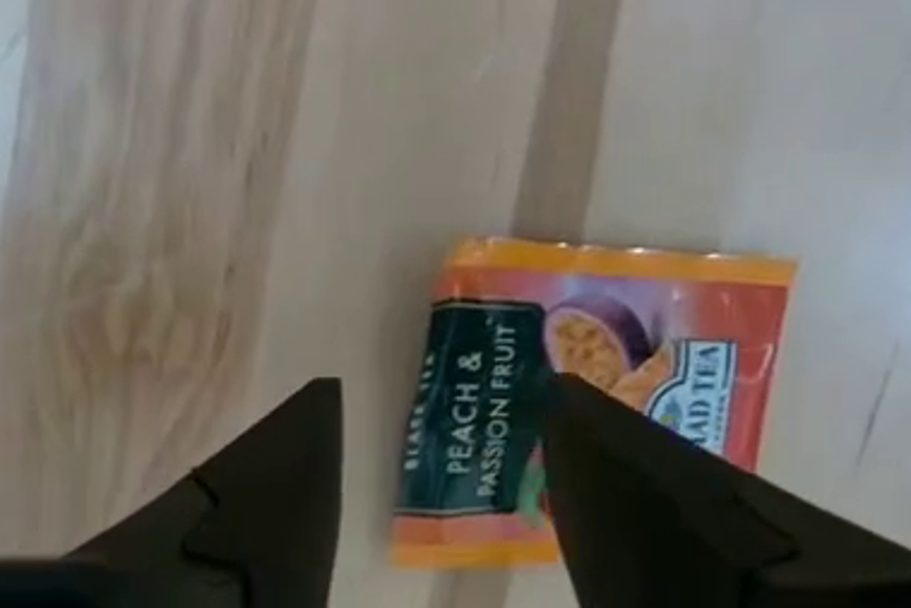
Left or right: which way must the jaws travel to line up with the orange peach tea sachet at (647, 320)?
right

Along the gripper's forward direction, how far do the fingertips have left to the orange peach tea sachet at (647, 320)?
4.6 cm

